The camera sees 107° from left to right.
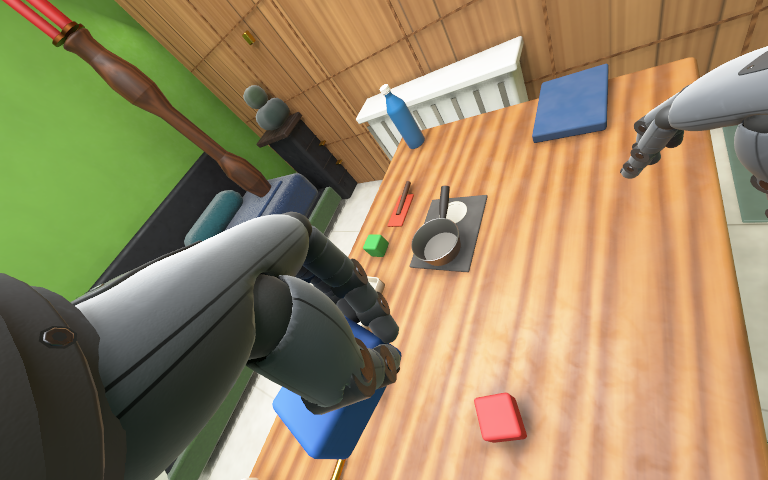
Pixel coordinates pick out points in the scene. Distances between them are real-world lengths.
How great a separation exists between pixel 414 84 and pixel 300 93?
80.6cm

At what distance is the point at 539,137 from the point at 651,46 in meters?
0.826

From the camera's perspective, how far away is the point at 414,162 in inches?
38.63

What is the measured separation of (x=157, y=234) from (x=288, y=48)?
1.615m

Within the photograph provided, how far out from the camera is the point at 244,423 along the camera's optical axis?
1.724 meters

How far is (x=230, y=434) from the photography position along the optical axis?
173.7 centimetres

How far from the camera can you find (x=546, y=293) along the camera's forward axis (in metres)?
0.529

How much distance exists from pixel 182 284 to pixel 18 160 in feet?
8.952

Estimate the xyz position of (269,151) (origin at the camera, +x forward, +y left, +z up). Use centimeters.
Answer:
(292.8, 117.3, 90.7)

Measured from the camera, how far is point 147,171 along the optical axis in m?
2.168

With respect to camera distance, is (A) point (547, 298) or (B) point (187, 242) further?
(B) point (187, 242)

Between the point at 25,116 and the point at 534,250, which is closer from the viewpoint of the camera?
the point at 534,250

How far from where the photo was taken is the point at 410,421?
53.6 cm

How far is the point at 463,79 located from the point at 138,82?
1734mm

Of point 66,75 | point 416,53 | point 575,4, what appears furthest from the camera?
point 66,75

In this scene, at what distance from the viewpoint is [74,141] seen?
73.81 inches

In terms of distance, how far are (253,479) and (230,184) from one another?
240.0 cm

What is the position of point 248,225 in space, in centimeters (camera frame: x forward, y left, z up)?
(10.2, 4.8, 0.5)

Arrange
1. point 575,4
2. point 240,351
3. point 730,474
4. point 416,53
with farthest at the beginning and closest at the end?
1. point 416,53
2. point 575,4
3. point 730,474
4. point 240,351

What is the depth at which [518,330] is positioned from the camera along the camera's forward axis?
0.520m

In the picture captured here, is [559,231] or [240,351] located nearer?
[240,351]

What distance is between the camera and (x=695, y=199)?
483mm

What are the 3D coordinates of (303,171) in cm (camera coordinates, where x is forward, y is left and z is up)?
(231.0, 65.1, 55.4)
